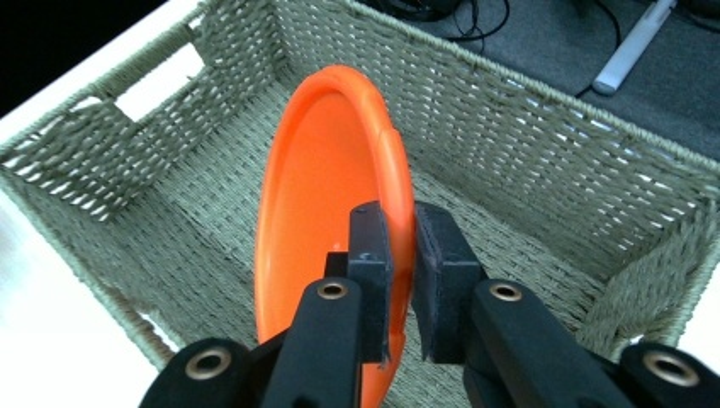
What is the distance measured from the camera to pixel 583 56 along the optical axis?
1339mm

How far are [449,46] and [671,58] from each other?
149.4 centimetres

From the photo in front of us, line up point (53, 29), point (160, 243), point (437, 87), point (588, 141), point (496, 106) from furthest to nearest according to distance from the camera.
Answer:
1. point (53, 29)
2. point (160, 243)
3. point (437, 87)
4. point (496, 106)
5. point (588, 141)

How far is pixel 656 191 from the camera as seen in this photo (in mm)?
228

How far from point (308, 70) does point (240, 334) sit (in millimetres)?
269

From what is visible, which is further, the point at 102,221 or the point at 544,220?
the point at 102,221

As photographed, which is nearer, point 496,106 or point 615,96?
point 496,106

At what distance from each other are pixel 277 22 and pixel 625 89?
4.362ft

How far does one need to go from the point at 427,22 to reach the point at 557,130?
4.733 ft

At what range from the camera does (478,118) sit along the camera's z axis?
0.282 m

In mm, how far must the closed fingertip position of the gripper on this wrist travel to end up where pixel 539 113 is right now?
183

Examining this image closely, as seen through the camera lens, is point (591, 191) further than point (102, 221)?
No

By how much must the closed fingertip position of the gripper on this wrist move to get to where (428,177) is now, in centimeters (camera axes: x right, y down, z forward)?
(5.5, -3.1, 22.8)

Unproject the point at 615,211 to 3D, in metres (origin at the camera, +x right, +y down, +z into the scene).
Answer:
(0.182, 0.006, 0.261)

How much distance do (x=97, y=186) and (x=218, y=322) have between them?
6.19 inches

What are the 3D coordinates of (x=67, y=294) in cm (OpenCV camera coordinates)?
(-26.1, 8.1, 32.7)

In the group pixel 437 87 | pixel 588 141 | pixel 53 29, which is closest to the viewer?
pixel 588 141

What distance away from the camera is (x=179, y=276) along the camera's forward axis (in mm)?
319

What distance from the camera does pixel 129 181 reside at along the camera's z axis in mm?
338

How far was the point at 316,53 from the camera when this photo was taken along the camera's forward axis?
0.361m

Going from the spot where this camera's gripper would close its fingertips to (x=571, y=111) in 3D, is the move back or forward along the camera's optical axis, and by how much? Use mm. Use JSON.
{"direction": "forward", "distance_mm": 115}

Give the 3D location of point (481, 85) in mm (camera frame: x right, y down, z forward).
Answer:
(85, -82, 257)

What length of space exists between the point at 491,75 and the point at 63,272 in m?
0.400

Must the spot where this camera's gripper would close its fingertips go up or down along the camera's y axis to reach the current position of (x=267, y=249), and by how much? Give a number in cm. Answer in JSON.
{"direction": "down", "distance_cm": 2.2}

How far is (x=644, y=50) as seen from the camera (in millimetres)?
1288

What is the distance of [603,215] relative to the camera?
270 mm

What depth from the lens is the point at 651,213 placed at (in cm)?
24.2
